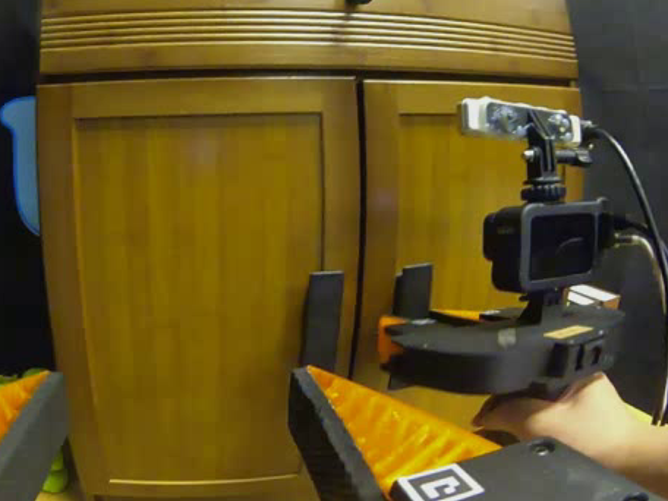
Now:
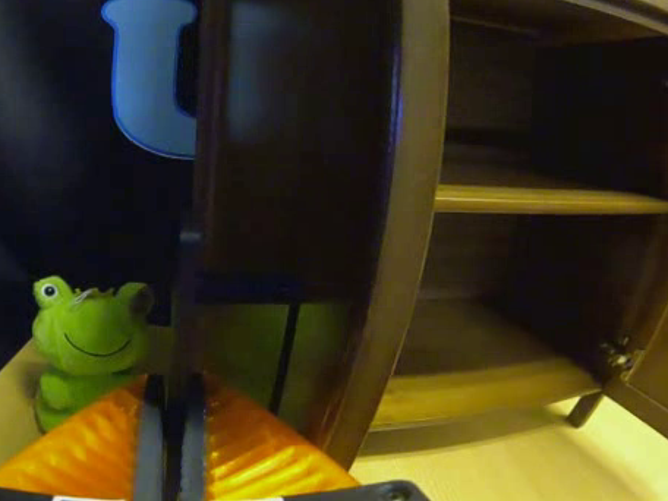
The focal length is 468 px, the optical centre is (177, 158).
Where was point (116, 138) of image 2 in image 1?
[23, 233]
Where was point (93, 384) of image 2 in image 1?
hidden
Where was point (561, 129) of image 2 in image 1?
hidden
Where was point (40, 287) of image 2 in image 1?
out of view
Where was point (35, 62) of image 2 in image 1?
out of view
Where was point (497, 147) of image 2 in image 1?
hidden
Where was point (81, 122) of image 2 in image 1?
out of view
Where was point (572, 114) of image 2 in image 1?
hidden
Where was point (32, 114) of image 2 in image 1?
out of view
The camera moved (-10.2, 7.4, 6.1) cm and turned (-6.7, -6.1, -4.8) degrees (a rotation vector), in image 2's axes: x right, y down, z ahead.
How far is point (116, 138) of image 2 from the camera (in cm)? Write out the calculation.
Match in image 1: (23, 233)
Lens distortion: too large to triangulate
Depth ≈ 84.9 cm
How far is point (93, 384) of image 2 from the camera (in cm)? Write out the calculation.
Match in image 1: hidden, so can't triangulate
Depth ≈ 51.5 cm
